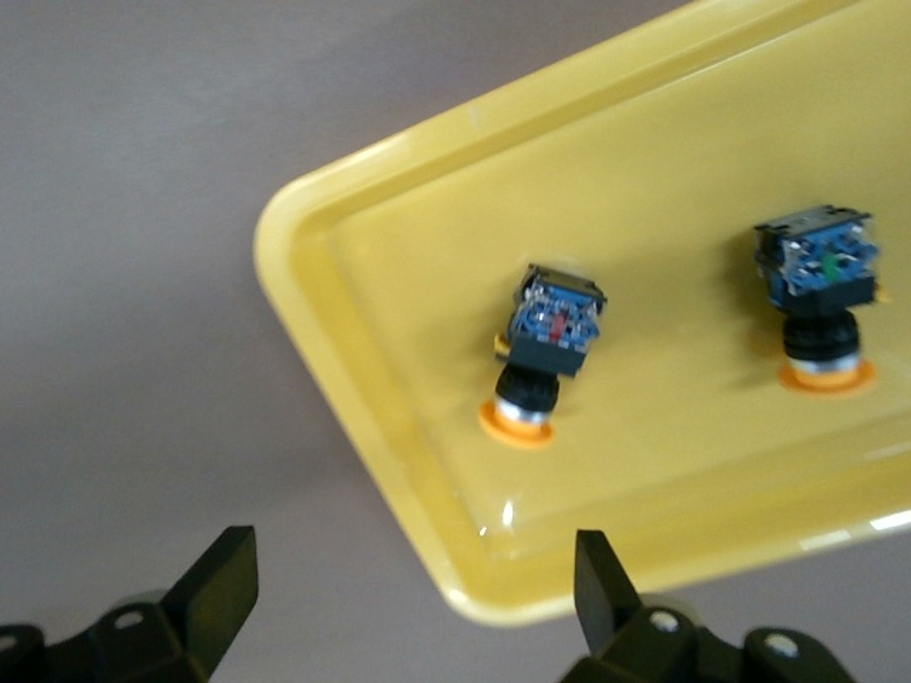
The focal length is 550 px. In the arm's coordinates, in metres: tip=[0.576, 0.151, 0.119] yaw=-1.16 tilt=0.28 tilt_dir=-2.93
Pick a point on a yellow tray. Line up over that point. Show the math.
Yellow tray: pixel (628, 164)
Going straight down, the gripper lands at: (449, 367)
Gap right in the picture ≈ 0.079 m
Gap up in the picture ≈ 0.098 m
Picture right, in the arm's axes = (cos(yaw), sin(yaw)) = (cos(-1.16), sin(-1.16)) = (0.399, -0.917)
Picture up, in the arm's axes = (-sin(yaw), cos(yaw)) = (0.917, 0.399)
Move = gap right * picture right + gap up * picture up = 0.079 * (0.399, -0.917) + 0.098 * (0.917, 0.399) = (0.121, -0.033) m
New position = tip + move = (0.576, 0.151) + (0.121, -0.033) = (0.697, 0.118) m
Distance to move = sqrt(0.121^2 + (-0.033)^2) = 0.125 m
Already lined up (within 0.02 m)? 0.125 >= 0.02, so no
